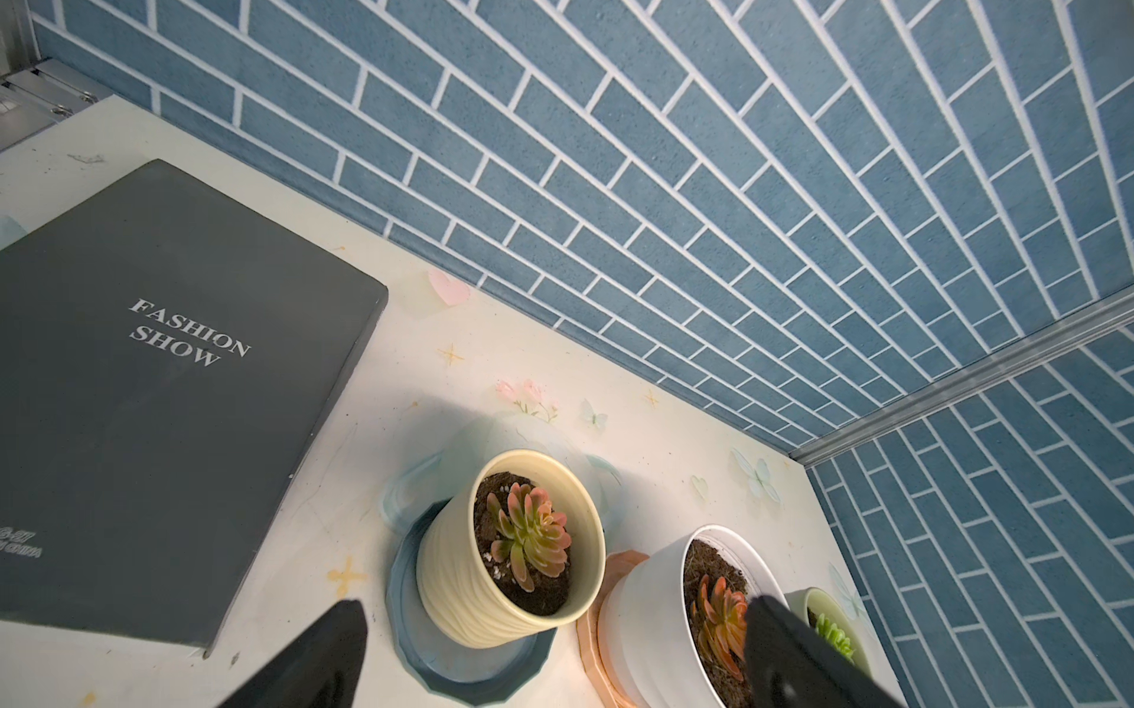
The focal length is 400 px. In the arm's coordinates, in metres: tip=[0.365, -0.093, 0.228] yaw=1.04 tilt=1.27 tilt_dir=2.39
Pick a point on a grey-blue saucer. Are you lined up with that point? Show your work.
Grey-blue saucer: pixel (478, 677)
Spot straight below the gripper: (330, 691)
Error right in the picture ≈ 0.094 m
Error up in the picture ≈ 0.012 m
Picture right, in the arm's axes = (cos(yaw), sin(yaw)) = (cos(1.04), sin(1.04)) = (0.506, 0.862)
Picture up, in the arm's axes = (-sin(yaw), cos(yaw)) = (-0.862, 0.506)
Move = error right · picture right + error up · picture up = 0.094 · (0.506, 0.862) + 0.012 · (-0.862, 0.506) = (0.037, 0.087) m
Goal = tip + move = (0.365, -0.093) + (0.037, 0.087) = (0.402, -0.006) m
Distance to move = √(0.037² + 0.087²) = 0.095 m
Lined up (within 0.02 m)? 0.095 ≥ 0.02, so no
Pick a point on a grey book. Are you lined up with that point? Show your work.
Grey book: pixel (186, 328)
Spot straight below the gripper: (330, 691)
Error right in the picture ≈ -0.156 m
Error up in the picture ≈ 0.167 m
Picture right, in the arm's axes = (cos(yaw), sin(yaw)) = (cos(1.04), sin(1.04)) = (0.506, 0.862)
Picture up, in the arm's axes = (-sin(yaw), cos(yaw)) = (-0.862, 0.506)
Move = error right · picture right + error up · picture up = -0.156 · (0.506, 0.862) + 0.167 · (-0.862, 0.506) = (-0.223, -0.050) m
Goal = tip + move = (0.365, -0.093) + (-0.223, -0.050) = (0.142, -0.143) m
Distance to move = √((-0.223)² + (-0.050)²) = 0.229 m
Lined up (within 0.02 m)? 0.229 ≥ 0.02, so no
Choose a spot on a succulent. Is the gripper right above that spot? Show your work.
Succulent: pixel (537, 541)
Spot straight below the gripper: (330, 691)
Error right in the picture ≈ 0.077 m
Error up in the picture ≈ 0.068 m
Picture right, in the arm's axes = (cos(yaw), sin(yaw)) = (cos(1.04), sin(1.04)) = (0.506, 0.862)
Picture up, in the arm's axes = (-sin(yaw), cos(yaw)) = (-0.862, 0.506)
Move = error right · picture right + error up · picture up = 0.077 · (0.506, 0.862) + 0.068 · (-0.862, 0.506) = (-0.020, 0.101) m
Goal = tip + move = (0.365, -0.093) + (-0.020, 0.101) = (0.345, 0.008) m
Distance to move = √((-0.020)² + 0.101²) = 0.103 m
Lined up (within 0.02 m)? 0.103 ≥ 0.02, so no
